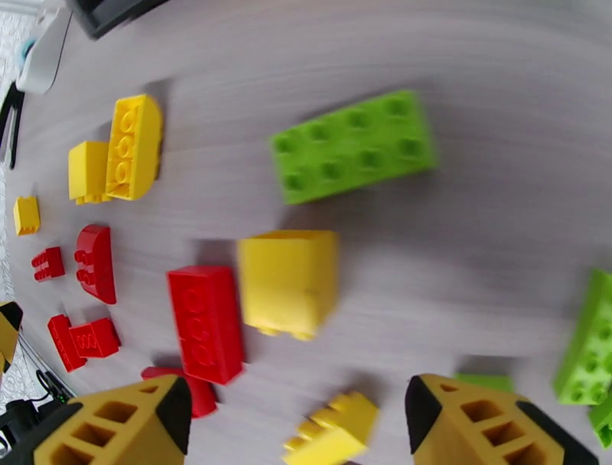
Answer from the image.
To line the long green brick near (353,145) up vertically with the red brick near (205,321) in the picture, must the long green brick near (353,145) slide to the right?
No.

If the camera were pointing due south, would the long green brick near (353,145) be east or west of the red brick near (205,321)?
West.

